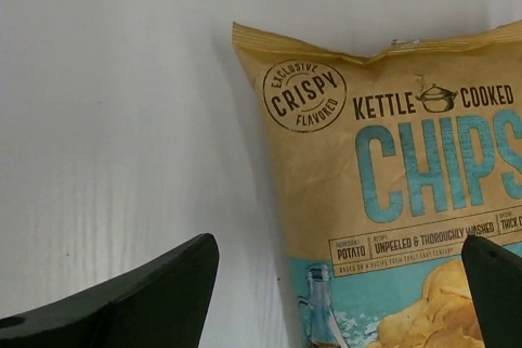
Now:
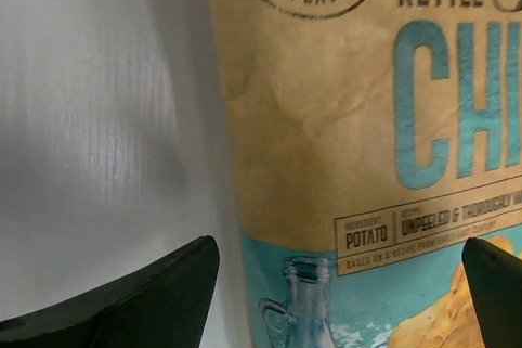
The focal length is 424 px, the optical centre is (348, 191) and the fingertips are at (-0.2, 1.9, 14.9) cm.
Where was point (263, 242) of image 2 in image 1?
[295, 258]
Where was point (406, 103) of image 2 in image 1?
[367, 171]
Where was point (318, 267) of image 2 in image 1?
[322, 270]
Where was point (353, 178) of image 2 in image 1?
[338, 215]
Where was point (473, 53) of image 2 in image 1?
[413, 139]
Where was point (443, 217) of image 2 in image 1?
[406, 242]
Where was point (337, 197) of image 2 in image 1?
[329, 227]
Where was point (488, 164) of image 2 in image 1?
[437, 207]
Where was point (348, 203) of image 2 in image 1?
[336, 230]
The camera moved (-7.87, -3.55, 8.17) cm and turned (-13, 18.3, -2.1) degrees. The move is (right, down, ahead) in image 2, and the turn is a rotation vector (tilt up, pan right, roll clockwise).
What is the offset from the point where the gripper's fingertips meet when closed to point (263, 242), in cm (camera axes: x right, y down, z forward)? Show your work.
Same point in image 1: (295, 258)
Lens distortion: small
With the camera's turn undone = (295, 258) rotated by (13, -18.3, 2.1) degrees = (146, 157)
Shift in x = 146 - 263 = -117 px
Pixels from centre = 146 - 348 = -202 px
Depth = (focal length * move right - pixels from centre * move ahead) / shift = (424 * (-7.87) - (-202) * 8.17) / (-117) = (-3336.88 - (-1650.34)) / (-117) = -1686.54 / (-117) = 14.4 cm
Right of the camera = (x - centre x) * depth / focal length = (263 - 348) * 14.4 / 424 = -2.9 cm
Down from the camera = (y - centre y) * depth / focal length = (242 - 191) * 14.4 / 424 = 1.7 cm
From the fingertips = (right, down, depth) - fingertips = (-2.9, 1.7, 14.4) - (-0.2, 1.9, 14.9) = (-2.7, -0.2, -0.5) cm
Would closing now pinch that exact spot? maybe
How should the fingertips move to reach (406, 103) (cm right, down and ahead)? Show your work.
Same point in image 1: (367, 171)
Lens distortion: small
With the camera's turn undone = (367, 171) rotated by (13, -18.3, 2.1) degrees = (229, 66)
Shift in x = 229 - 406 = -177 px
Pixels from centre = 229 - 348 = -119 px
Depth = (focal length * move right - pixels from centre * move ahead) / shift = (424 * (-7.87) - (-119) * 8.17) / (-177) = (-3336.88 - (-972.23)) / (-177) = -2364.65 / (-177) = 13.4 cm
Right of the camera = (x - centre x) * depth / focal length = (406 - 348) * 13.4 / 424 = 1.8 cm
Down from the camera = (y - centre y) * depth / focal length = (103 - 191) * 13.4 / 424 = -2.8 cm
From the fingertips = (right, down, depth) - fingertips = (1.8, -2.8, 13.4) - (-0.2, 1.9, 14.9) = (2.0, -4.7, -1.5) cm
Would closing now pinch that exact spot? no
